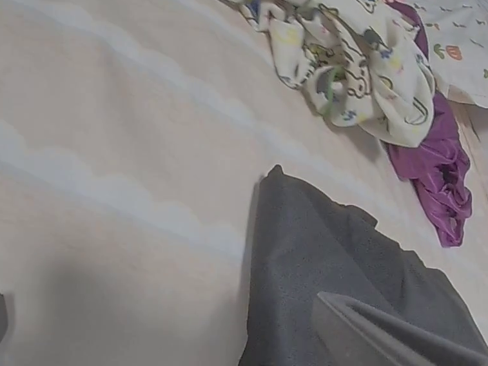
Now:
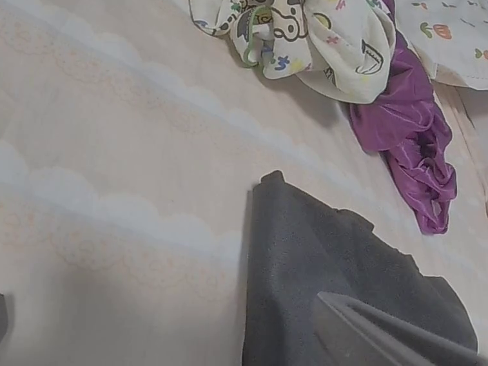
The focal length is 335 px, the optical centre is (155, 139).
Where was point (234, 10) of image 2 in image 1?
[310, 66]
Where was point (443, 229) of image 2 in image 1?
[458, 242]
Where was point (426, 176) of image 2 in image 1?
[448, 198]
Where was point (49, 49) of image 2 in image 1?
[196, 117]
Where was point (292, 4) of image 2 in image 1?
[362, 67]
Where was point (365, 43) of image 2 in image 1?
[415, 98]
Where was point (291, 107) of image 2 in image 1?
[350, 147]
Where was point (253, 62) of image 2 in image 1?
[324, 111]
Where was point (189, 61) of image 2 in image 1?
[284, 116]
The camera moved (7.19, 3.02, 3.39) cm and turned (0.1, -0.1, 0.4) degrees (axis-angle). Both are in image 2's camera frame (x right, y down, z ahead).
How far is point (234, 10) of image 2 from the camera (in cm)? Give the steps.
Same point in image 1: (310, 66)
Lens distortion: too large to triangulate
Estimated depth: about 21.8 cm
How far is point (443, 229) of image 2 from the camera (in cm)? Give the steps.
Same point in image 1: (458, 242)
Lens distortion: too large to triangulate
Estimated depth: about 28.1 cm
